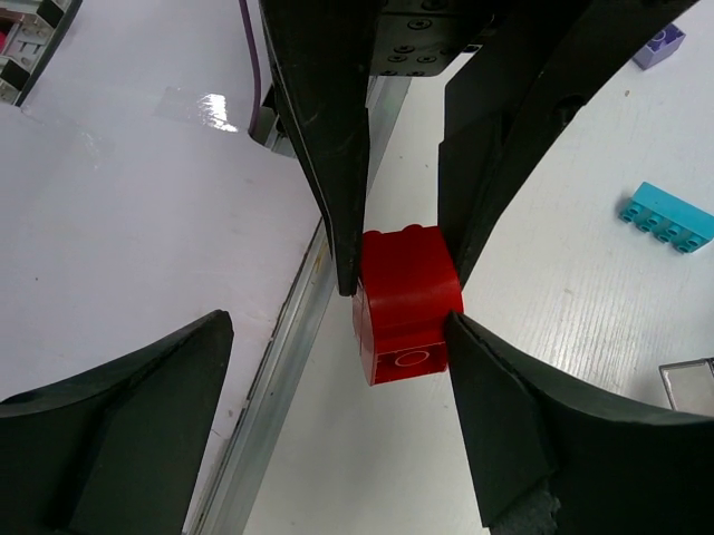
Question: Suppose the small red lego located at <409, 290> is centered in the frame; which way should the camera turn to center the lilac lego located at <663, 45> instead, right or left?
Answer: right

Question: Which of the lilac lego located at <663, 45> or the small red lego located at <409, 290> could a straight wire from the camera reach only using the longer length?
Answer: the lilac lego

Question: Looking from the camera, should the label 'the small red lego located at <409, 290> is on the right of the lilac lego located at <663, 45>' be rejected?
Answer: yes

